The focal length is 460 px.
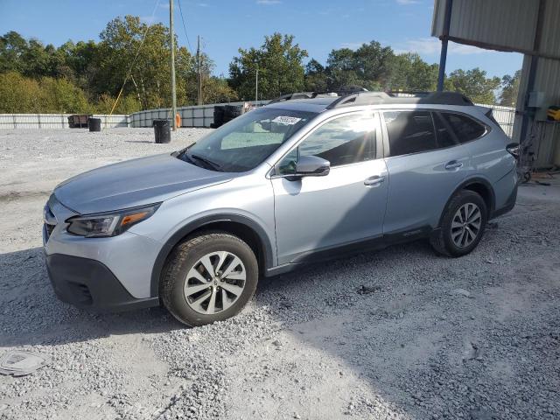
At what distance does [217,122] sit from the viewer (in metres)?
25.7

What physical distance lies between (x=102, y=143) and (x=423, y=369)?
15.6 m

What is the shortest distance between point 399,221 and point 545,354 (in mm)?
1677

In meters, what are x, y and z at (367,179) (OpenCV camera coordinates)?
(0.79, -0.27, 4.12)

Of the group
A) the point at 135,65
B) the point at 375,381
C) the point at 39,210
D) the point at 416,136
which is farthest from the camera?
the point at 135,65

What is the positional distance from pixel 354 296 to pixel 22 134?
920 inches

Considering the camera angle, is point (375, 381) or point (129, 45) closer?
point (375, 381)

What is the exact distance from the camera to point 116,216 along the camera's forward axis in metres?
3.14

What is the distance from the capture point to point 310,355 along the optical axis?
3.21 meters

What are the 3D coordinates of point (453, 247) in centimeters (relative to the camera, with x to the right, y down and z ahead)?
(187, 40, 493)

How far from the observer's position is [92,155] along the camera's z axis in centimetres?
1325

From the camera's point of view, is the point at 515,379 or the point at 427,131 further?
the point at 427,131

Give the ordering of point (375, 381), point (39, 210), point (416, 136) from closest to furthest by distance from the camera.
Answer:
point (375, 381) → point (416, 136) → point (39, 210)

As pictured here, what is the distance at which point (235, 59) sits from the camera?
6122 cm

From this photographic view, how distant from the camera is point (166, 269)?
3309mm

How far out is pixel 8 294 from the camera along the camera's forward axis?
4082 mm

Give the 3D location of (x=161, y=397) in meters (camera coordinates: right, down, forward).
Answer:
(-0.72, 1.13, 2.76)

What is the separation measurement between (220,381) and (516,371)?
1948mm

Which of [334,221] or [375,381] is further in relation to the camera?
[334,221]

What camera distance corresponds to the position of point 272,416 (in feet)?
8.54

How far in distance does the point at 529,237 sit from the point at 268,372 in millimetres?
4429

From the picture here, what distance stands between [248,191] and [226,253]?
0.51 m

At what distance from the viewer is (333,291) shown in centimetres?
423
